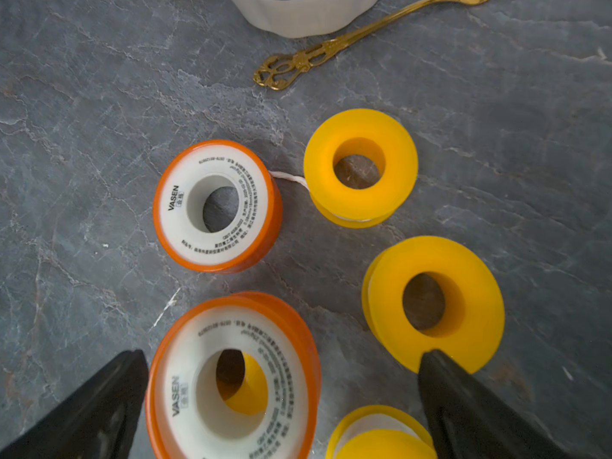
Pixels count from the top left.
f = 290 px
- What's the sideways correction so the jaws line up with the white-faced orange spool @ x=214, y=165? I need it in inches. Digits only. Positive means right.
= -1.6
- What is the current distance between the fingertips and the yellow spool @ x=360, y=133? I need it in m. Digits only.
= 0.112
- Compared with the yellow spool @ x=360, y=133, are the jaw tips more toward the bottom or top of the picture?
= bottom
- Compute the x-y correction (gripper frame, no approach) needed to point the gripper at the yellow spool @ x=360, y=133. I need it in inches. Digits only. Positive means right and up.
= (1.6, 1.9)
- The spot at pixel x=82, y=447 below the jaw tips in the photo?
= yes
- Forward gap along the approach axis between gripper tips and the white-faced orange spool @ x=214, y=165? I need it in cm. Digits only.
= 9.3
